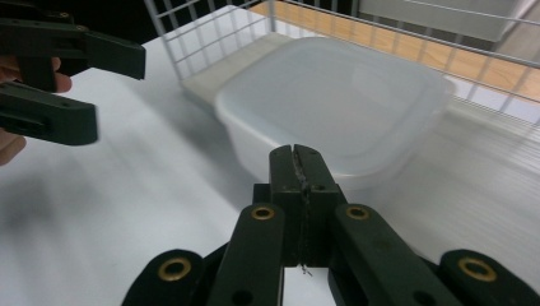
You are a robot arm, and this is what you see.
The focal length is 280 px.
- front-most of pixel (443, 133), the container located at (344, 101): the container located at (344, 101)
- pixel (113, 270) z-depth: 198mm
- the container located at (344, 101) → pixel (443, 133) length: 106mm
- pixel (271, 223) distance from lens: 67mm
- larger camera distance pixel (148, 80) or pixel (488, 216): pixel (148, 80)
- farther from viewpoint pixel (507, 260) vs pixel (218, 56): pixel (218, 56)
